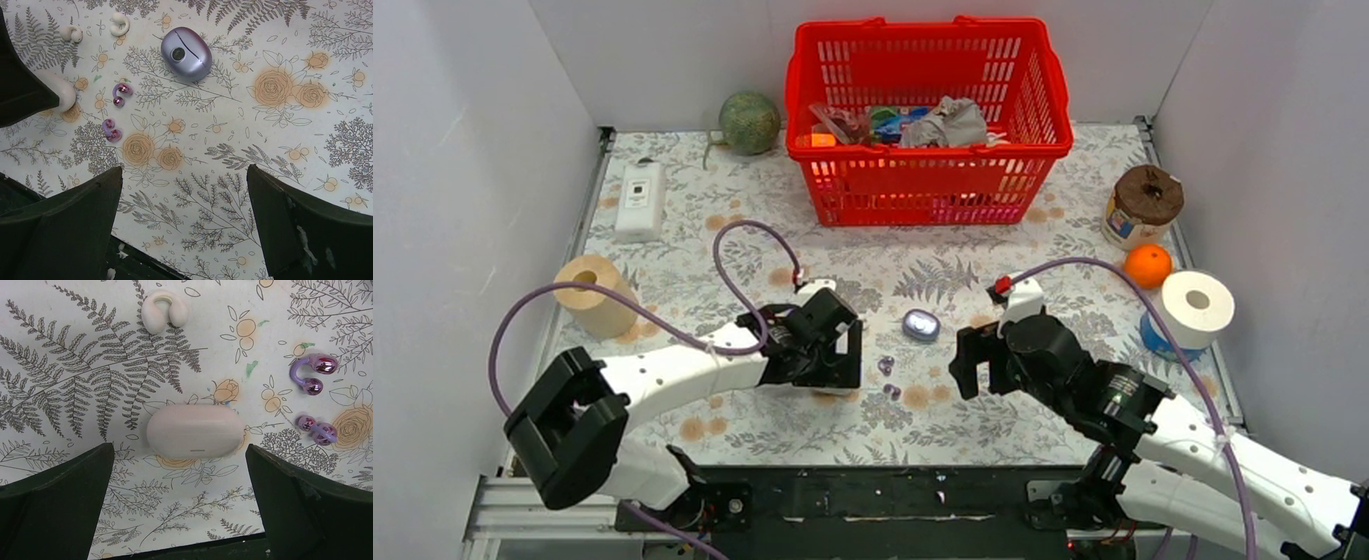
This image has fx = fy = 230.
<question>Depth of the wireless bluetooth earbuds at pixel <121, 95> from the viewer? Measure in m. Answer in a sentence.</question>
<answer>That's 0.286 meters.</answer>
<question>Report the depth value at the spot at <177, 61>. Measure in m. Answer in a sentence.</question>
<answer>The spot at <177, 61> sits about 0.248 meters away.</answer>
<question>I need to know which of the spot at <84, 100> and the spot at <260, 133> is farther from the camera. Answer in a sentence.</question>
<answer>The spot at <84, 100> is deeper.</answer>
<question>The spot at <328, 206> vs the spot at <217, 169>: is the first one farther from the camera?</question>
<answer>No.</answer>
<question>Tell me the distance between the camera and the spot at <81, 65>. Measure in m. Answer in a sentence.</question>
<answer>It's about 0.299 meters away.</answer>
